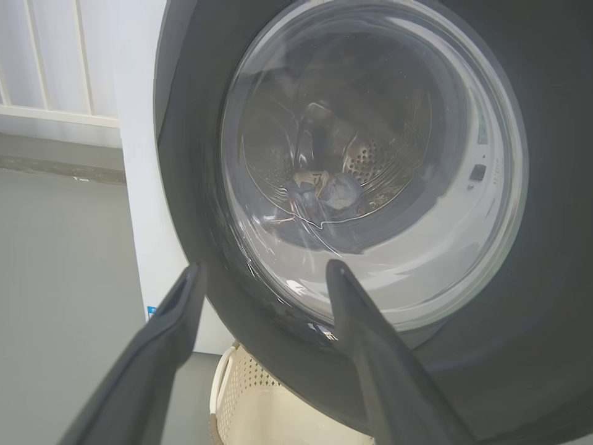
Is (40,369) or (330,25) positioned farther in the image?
(40,369)

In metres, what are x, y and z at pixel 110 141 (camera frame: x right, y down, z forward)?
(-0.777, -0.337, 1.200)

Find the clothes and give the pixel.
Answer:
(327,191)

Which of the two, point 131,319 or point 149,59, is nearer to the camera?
point 149,59

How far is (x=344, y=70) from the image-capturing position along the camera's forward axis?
384 mm

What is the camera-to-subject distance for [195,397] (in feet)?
1.809

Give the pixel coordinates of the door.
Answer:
(590, 186)

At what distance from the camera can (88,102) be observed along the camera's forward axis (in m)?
1.048

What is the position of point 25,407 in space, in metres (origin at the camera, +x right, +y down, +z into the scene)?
(-0.466, 0.320, 0.473)

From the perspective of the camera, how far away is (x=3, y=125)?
1127mm

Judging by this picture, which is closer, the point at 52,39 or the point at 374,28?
the point at 374,28

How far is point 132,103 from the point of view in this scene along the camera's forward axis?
1.202ft

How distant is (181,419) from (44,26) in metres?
1.242

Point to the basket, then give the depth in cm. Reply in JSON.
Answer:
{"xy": [257, 408], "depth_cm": 55.3}

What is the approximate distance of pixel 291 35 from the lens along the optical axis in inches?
13.32

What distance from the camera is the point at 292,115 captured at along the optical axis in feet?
1.354

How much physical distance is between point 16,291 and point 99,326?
254mm

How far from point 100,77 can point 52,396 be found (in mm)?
1002

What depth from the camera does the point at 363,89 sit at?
39.5 cm

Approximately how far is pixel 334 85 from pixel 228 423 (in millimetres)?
528
